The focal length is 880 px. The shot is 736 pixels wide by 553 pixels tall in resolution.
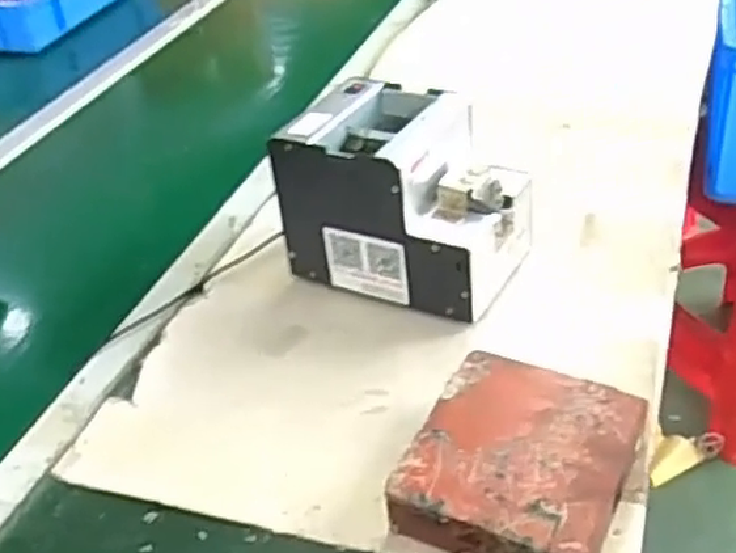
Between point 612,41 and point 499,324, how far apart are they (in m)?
0.60

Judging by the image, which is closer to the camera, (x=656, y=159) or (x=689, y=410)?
(x=656, y=159)

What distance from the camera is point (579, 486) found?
53.3 cm

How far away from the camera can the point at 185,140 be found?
1.85m

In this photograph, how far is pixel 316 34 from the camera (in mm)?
2154

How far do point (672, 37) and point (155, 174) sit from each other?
106.9cm

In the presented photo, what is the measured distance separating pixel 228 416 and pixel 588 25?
819 mm

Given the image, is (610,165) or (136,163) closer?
(610,165)

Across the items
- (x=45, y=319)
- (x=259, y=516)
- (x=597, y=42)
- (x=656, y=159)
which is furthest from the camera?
(x=45, y=319)

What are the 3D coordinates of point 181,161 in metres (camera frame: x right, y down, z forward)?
(-0.388, -0.238, 1.854)

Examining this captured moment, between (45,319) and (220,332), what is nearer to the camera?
(220,332)

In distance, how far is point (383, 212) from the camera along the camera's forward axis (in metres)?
0.69

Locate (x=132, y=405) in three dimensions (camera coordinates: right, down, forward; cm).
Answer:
(-18.1, 9.9, 68.6)

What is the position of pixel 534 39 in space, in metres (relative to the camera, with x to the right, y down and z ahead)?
(0.224, -0.317, 1.184)

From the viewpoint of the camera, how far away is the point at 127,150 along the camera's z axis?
1750 millimetres

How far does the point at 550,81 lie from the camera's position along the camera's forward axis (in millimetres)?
1103

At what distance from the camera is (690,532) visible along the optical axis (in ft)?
4.42

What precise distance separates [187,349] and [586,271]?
0.35m

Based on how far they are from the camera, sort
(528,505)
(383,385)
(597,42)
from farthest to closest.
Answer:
(597,42) > (383,385) > (528,505)

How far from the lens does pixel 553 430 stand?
1.874 feet

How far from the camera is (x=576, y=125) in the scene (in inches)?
39.93

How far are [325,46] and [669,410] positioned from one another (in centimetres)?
120.9

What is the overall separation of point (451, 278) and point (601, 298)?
0.464ft
